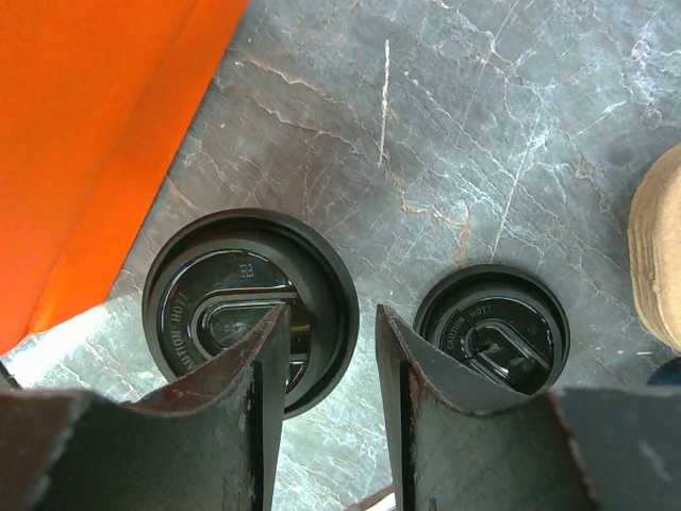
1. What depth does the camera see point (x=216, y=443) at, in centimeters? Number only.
6.0
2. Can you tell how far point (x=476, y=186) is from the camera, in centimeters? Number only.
23.8
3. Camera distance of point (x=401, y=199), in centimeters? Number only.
24.4
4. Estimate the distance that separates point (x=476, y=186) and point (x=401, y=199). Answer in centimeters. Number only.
4.3
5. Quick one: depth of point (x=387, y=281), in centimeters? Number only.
25.2
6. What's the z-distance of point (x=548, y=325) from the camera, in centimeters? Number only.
22.8
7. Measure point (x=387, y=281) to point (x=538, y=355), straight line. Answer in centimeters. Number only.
9.4
